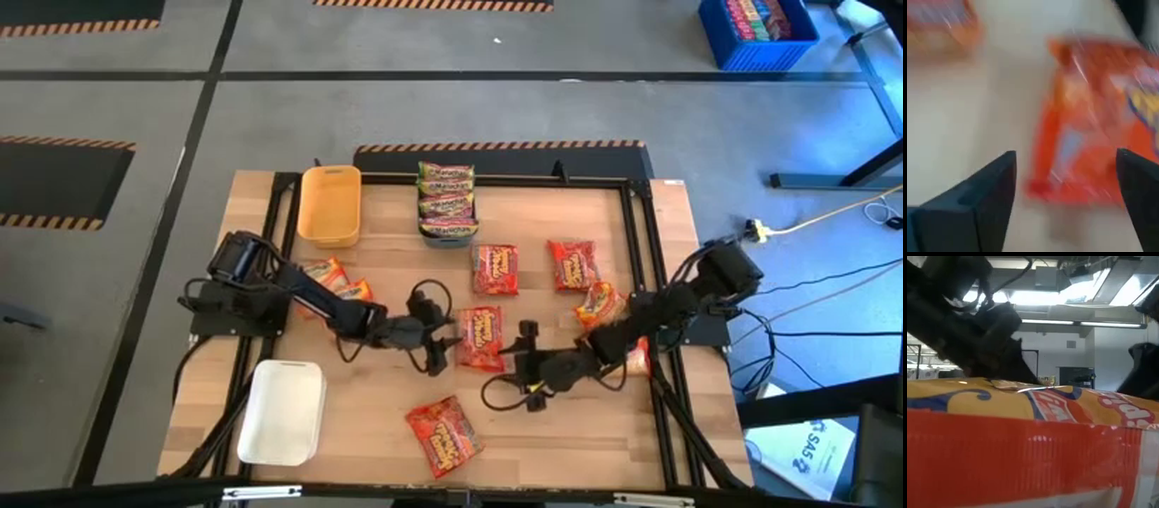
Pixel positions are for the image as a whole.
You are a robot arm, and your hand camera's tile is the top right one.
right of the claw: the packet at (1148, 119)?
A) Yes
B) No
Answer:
A)
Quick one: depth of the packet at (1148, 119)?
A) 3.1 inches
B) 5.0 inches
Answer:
B)
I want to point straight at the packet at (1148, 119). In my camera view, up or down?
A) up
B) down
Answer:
A)
